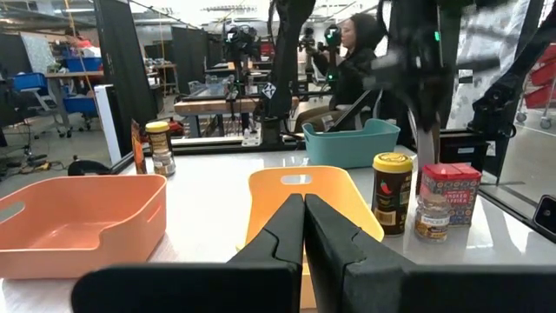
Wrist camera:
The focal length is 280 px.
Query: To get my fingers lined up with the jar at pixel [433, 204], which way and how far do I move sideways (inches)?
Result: 7.3 inches to the right, roughly.
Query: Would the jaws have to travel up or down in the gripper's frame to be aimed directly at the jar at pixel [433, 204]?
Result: Move the gripper down.
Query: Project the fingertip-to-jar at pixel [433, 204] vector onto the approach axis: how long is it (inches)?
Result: About 8.8 inches along the axis.
